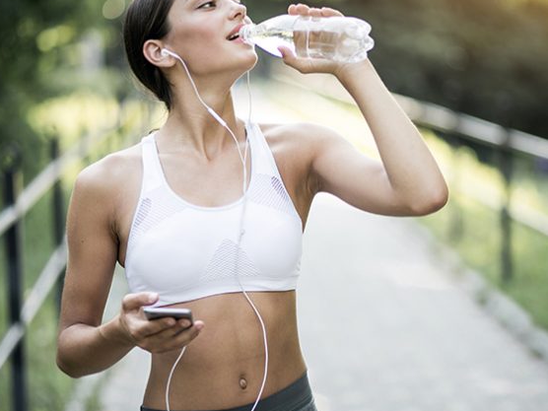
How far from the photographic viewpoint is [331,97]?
21.5 m

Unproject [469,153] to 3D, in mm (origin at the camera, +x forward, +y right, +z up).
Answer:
(15472, 2983, 797)

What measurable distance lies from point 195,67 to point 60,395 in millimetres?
3327

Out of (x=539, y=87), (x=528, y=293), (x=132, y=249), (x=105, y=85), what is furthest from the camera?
(x=539, y=87)

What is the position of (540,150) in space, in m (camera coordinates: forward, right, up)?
(7.26, 1.91, 0.40)

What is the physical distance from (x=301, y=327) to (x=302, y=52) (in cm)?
472

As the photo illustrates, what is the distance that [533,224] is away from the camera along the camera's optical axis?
727 cm

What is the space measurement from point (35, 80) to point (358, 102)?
24.6 ft

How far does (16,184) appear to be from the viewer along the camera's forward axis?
4884 mm

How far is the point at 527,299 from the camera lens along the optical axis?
731 cm

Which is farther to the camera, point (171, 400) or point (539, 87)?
point (539, 87)

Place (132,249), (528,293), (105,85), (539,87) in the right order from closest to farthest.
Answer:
(132,249) < (528,293) < (105,85) < (539,87)

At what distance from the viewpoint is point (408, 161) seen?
238 centimetres

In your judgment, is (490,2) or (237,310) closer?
(237,310)

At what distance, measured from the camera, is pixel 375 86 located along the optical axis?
2396 mm

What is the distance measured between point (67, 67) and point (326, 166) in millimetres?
11101

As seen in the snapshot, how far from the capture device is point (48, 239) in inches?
372

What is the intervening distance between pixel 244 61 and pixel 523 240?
23.6 feet

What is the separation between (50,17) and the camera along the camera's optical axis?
817 cm

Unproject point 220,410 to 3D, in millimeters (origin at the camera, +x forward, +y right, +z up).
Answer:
(2425, -128, -488)

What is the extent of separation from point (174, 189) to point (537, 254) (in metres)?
6.69

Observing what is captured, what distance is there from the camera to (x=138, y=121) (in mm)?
16492

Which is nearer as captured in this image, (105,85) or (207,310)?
(207,310)
